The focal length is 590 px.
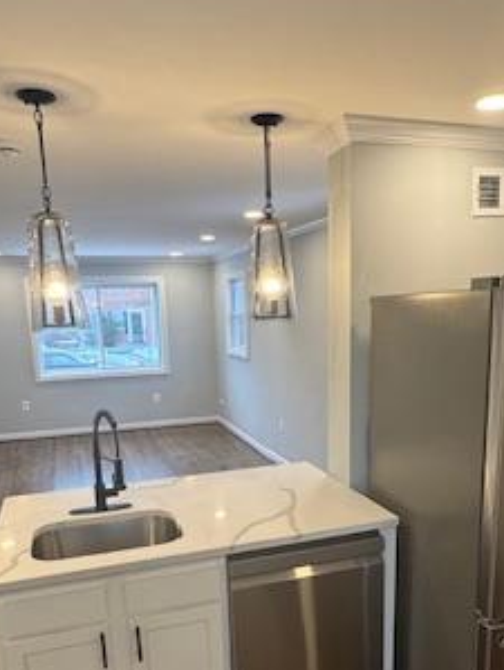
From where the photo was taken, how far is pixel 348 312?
257 cm

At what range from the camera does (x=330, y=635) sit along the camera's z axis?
6.79 feet

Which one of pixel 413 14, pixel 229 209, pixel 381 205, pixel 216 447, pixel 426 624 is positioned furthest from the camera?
pixel 216 447

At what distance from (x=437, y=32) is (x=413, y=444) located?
4.20 feet

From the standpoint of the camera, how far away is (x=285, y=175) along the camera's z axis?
3477 millimetres

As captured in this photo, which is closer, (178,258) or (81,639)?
(81,639)

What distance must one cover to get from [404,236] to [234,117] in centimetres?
84

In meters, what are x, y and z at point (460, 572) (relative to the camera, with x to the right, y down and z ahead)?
(0.71, 0.81, 1.86)

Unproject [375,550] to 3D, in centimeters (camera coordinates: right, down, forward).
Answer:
(48, 84, 215)

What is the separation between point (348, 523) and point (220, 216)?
320 centimetres

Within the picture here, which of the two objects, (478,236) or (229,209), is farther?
(229,209)

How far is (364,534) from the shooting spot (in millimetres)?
2141

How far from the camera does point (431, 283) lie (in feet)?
8.66

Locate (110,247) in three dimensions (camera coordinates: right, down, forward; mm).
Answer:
(-1567, -899, 6938)

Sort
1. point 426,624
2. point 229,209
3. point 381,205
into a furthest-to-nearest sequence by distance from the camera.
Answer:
point 229,209
point 381,205
point 426,624

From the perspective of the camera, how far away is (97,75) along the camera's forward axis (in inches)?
77.5

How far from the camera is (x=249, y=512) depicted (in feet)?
7.51

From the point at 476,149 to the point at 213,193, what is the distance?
5.72 feet

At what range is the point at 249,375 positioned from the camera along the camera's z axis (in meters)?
7.12

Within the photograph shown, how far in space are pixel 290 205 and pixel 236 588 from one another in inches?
123

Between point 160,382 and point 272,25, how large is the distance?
704 cm

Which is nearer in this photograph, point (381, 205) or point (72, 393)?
point (381, 205)

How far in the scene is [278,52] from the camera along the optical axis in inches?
71.9
